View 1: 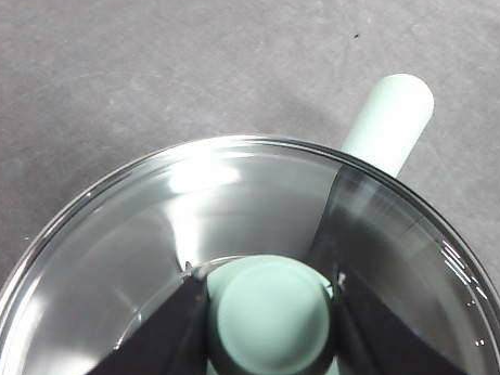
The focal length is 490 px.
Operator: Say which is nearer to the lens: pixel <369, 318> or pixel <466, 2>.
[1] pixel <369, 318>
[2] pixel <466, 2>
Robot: [1] pixel <369, 318>
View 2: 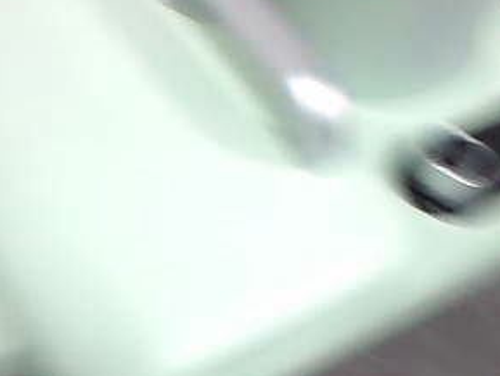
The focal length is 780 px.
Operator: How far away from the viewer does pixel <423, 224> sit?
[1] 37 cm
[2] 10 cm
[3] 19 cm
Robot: [1] 37 cm
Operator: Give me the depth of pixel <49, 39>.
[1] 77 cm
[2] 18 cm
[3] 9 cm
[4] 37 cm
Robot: [4] 37 cm
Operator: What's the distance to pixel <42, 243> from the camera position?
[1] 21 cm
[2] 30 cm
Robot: [2] 30 cm
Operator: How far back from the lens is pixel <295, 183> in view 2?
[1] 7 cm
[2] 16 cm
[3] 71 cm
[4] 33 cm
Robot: [4] 33 cm
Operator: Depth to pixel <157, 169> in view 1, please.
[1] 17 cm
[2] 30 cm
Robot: [1] 17 cm
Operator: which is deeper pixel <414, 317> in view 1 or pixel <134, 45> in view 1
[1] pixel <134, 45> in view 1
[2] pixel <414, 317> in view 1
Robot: [1] pixel <134, 45> in view 1
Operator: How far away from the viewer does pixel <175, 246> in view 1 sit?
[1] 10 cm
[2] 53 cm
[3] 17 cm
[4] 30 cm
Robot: [3] 17 cm
